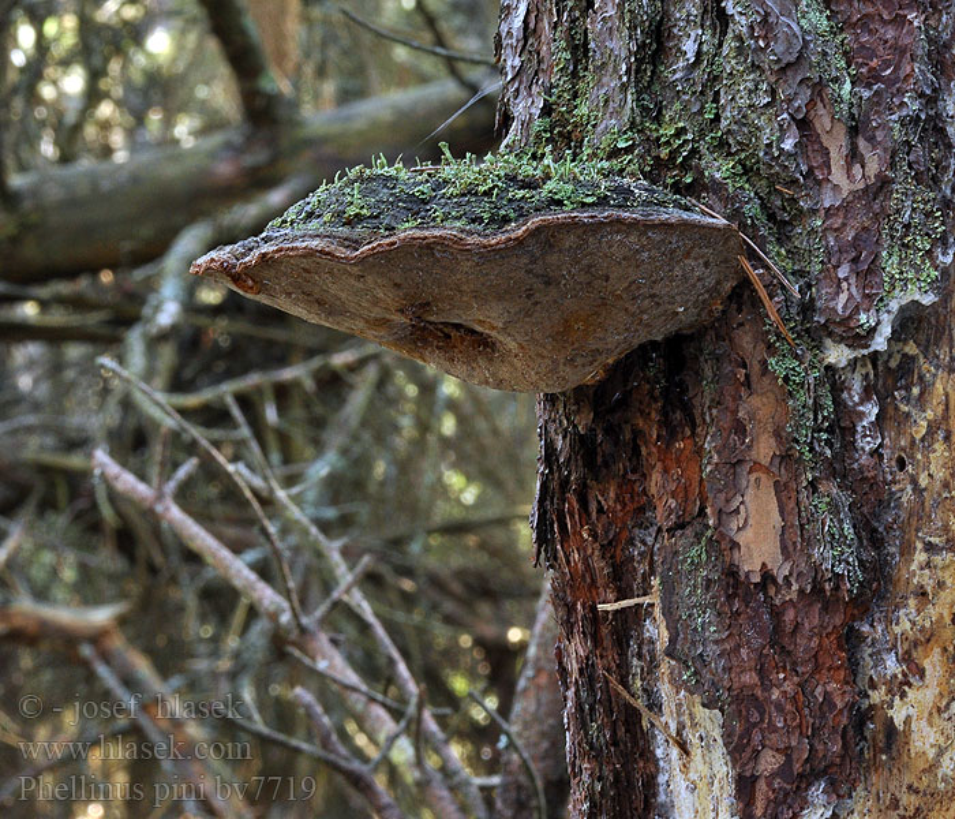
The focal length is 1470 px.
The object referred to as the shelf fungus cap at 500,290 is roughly 14.0cm long.
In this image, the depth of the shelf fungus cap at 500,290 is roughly 37.8cm.
